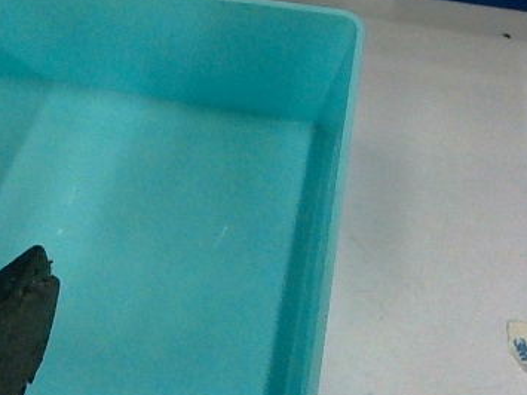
Question: Is the small white sticker at pixel (523,348) leftward or rightward of the gripper? Use a full sentence.
Answer: For alignment with the small white sticker at pixel (523,348), the direction of travel is right.

Question: how far to the bin at pixel (58,211) from the fingertips
Reply in plain English.
Answer: Distance from the fingertips to the bin at pixel (58,211): 0.299 meters.

Question: gripper pushed 0.3 meters where it points... still short of the small white sticker at pixel (523,348)? True or false?
Answer: false

Question: From the hand camera, give the small white sticker at pixel (523,348)'s vertical offset from the gripper centerline. Use a full sentence.
Answer: Relative to where the jaws point in the wrist view, the small white sticker at pixel (523,348) is 0.190 meters down.

